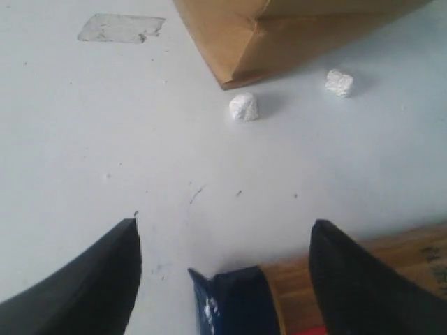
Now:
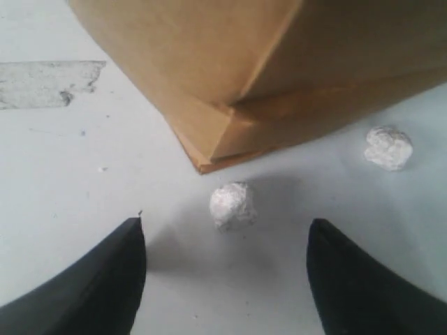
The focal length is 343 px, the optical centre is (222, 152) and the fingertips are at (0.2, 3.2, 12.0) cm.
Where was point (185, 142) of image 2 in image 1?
[215, 67]
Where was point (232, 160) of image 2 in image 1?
[243, 82]
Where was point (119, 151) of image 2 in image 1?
[173, 72]
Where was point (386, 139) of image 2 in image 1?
[338, 74]
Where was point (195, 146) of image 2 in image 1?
[223, 67]
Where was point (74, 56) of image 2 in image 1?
[147, 13]
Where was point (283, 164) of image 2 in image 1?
[274, 88]
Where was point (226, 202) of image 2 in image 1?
[240, 100]
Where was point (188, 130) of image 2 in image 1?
[222, 50]
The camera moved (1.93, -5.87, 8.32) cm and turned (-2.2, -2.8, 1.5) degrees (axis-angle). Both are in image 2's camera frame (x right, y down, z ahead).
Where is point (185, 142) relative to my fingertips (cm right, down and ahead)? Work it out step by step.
In image 1: (215, 67)
Lens distortion: small
Without the rotation = (215, 67) rotated by (2.2, 2.8, -1.5) degrees = (229, 53)
Parallax in y = 53 - 142 = -89 px
Pixels from centre = 53 - 152 = -99 px
Depth = (focal length × move down - pixels from centre × move ahead) / parallax = (343 × (-5.87) - (-99) × 8.32) / (-89) = (-2013.41 - (-823.68)) / (-89) = -1189.73 / (-89) = 13.4 cm
Right of the camera = (x - centre x) × depth / focal length = (185 - 222) × 13.4 / 343 = -1.4 cm
Down from the camera = (y - centre y) × depth / focal length = (142 - 152) × 13.4 / 343 = -0.4 cm
From the fingertips = (right, down, depth) - fingertips = (-1.4, -0.4, 13.4) - (0.2, 3.2, 12.0) = (-1.6, -3.6, 1.4) cm
Between the fingers? no
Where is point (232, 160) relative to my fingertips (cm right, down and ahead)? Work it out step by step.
In image 1: (243, 82)
Lens distortion: small
Without the rotation = (243, 82) rotated by (2.2, 2.8, -1.5) degrees = (258, 67)
Parallax in y = 67 - 160 = -93 px
Pixels from centre = 67 - 152 = -85 px
Depth = (focal length × move down - pixels from centre × move ahead) / parallax = (343 × (-5.87) - (-85) × 8.32) / (-93) = (-2013.41 - (-707.2)) / (-93) = -1306.21 / (-93) = 14.0 cm
Right of the camera = (x - centre x) × depth / focal length = (232 - 222) × 14.0 / 343 = 0.4 cm
Down from the camera = (y - centre y) × depth / focal length = (160 - 152) × 14.0 / 343 = 0.3 cm
From the fingertips = (right, down, depth) - fingertips = (0.4, 0.3, 14.0) - (0.2, 3.2, 12.0) = (0.2, -2.9, 2.0) cm
Between the fingers? no
